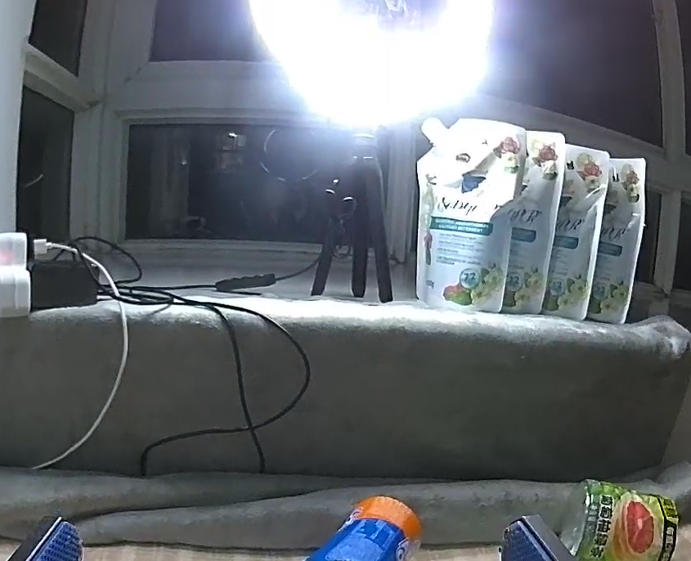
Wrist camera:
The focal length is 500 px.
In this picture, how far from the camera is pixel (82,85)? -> 94.2 centimeters
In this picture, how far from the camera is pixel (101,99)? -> 99.7 centimeters
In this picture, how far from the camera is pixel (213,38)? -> 106.0 centimeters
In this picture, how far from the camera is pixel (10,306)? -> 35.4 centimeters
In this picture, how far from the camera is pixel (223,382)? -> 40.2 centimeters
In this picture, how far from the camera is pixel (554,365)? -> 45.1 centimeters
